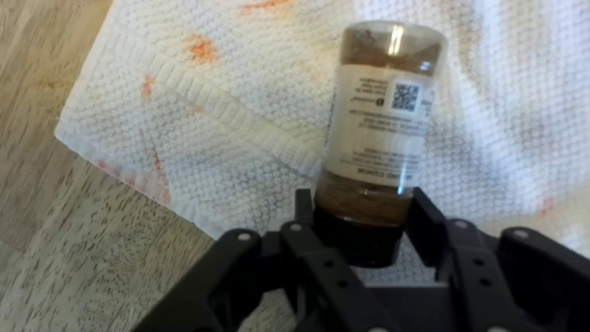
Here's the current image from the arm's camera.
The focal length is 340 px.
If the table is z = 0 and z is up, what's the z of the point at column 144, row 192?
About 0 mm
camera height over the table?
About 194 mm
